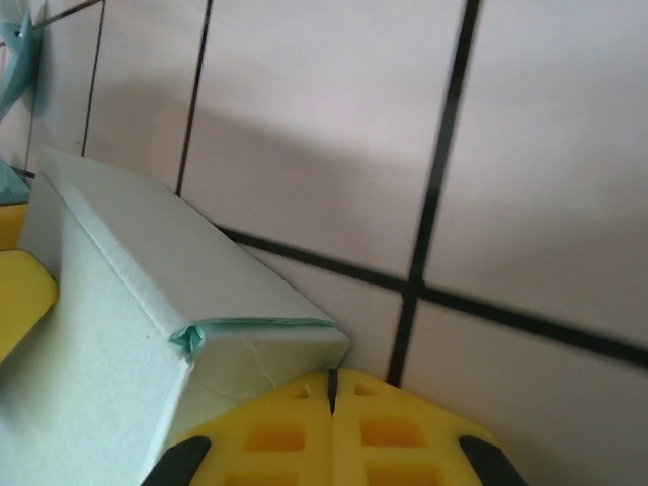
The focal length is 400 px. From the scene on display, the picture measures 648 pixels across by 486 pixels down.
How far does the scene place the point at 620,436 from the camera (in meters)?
0.06

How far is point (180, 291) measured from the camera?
7.6 cm

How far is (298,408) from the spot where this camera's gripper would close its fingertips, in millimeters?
22

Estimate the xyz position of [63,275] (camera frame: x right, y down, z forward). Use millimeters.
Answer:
(-66, 7, 100)

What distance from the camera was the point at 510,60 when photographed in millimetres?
76

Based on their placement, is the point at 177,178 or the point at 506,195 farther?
the point at 177,178

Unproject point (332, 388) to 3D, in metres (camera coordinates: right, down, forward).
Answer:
(0.002, 0.028, 0.080)

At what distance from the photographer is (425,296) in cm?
8.4

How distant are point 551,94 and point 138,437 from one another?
100mm

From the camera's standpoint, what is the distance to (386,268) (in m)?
0.09

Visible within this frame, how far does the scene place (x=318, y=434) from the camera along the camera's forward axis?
64 mm

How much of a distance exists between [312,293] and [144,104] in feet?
0.40

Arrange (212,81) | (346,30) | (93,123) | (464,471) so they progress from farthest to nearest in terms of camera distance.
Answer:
1. (93,123)
2. (212,81)
3. (346,30)
4. (464,471)

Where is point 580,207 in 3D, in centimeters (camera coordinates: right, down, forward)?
(4.4, -0.7, 6.8)

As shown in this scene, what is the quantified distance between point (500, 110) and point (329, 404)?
0.07m

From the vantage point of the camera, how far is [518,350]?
0.238ft

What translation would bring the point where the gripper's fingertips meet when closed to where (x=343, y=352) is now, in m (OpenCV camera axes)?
(0.003, -0.009, 0.002)

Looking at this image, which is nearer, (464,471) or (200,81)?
(464,471)

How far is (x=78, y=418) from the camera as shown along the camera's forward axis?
9.2 centimetres

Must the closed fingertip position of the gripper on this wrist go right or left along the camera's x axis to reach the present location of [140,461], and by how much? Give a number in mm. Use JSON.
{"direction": "left", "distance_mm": 37}

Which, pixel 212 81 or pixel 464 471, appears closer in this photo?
pixel 464 471

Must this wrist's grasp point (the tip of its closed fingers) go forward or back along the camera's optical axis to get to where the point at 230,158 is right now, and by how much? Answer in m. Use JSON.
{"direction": "forward", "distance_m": 0.036}

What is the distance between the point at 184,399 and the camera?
0.226 feet

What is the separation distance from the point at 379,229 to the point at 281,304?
28mm

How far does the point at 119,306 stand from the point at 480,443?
0.230 ft

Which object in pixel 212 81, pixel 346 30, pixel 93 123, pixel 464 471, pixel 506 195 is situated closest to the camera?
pixel 464 471
